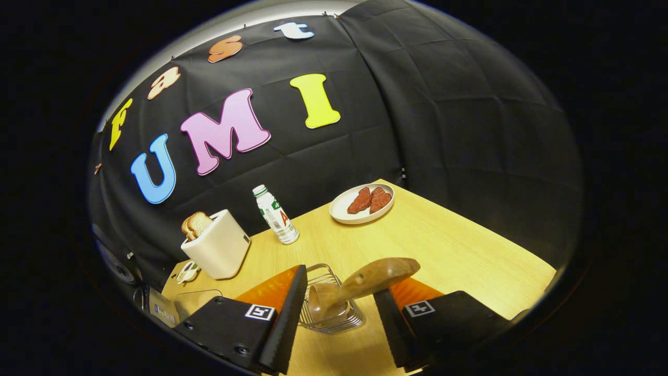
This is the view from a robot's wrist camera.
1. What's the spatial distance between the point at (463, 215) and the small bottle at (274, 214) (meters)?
around 0.816 m
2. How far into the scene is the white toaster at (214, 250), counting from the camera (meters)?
around 0.345 m
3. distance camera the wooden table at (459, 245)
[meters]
around 0.235 m
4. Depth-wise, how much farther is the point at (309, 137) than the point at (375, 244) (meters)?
around 0.327 m
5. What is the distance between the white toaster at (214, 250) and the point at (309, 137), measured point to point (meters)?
around 0.591 m
